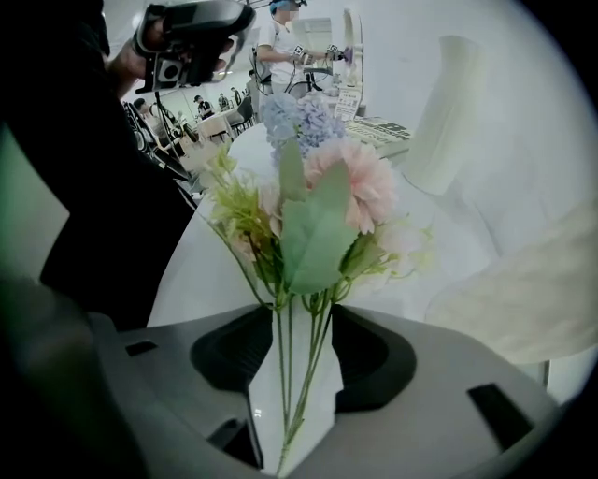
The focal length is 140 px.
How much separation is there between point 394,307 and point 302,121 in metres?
0.219

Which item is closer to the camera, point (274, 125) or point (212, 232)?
point (274, 125)

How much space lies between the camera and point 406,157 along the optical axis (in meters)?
0.207

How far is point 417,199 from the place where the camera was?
189 mm

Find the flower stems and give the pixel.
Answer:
(283, 374)

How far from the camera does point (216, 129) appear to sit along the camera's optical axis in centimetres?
226.4

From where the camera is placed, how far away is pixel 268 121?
0.128 metres

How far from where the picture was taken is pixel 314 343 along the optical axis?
108 mm

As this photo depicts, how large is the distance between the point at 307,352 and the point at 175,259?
211 millimetres

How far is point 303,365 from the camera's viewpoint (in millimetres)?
98

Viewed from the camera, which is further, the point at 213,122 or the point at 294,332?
the point at 213,122

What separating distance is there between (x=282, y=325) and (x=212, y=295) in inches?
3.39

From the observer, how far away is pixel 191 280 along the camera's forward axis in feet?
0.482

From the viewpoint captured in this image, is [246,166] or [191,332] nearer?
[191,332]

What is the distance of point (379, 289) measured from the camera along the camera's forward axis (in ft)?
0.422

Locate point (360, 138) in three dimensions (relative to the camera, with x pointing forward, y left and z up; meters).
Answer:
(0.241, -0.121, 0.195)

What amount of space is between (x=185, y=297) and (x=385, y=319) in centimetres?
22.9

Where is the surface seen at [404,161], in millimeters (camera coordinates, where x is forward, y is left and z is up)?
(251, -231, 164)
